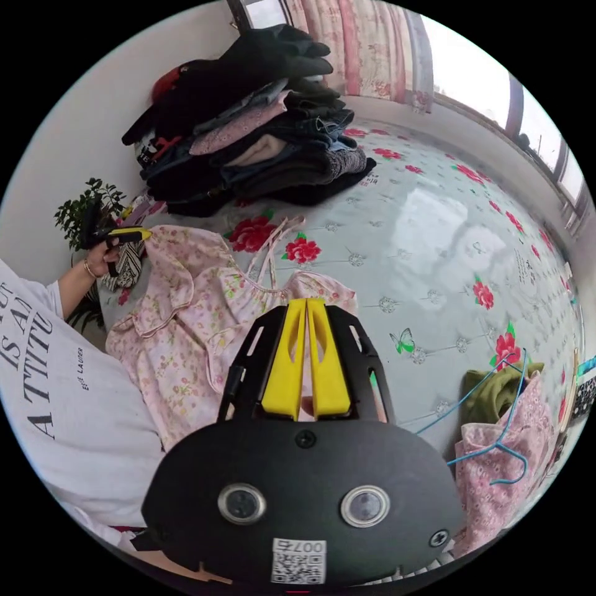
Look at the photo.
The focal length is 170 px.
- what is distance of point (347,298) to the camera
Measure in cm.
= 33
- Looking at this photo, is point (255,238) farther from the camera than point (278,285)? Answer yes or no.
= yes
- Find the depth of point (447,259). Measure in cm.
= 33
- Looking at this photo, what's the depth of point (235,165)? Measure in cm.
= 40
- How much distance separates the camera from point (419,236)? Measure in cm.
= 37
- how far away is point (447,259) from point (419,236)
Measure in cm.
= 9
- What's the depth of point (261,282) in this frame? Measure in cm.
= 37
